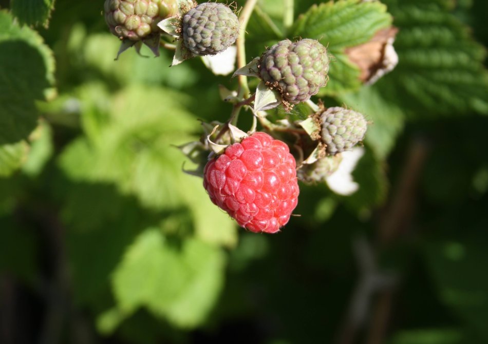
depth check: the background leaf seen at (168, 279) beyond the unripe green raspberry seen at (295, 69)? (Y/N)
Y

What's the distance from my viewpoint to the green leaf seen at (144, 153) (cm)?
27

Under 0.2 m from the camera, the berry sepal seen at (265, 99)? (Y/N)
Y

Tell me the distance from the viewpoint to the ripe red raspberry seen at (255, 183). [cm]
17

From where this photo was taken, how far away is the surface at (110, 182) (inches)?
10

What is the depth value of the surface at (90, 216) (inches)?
10

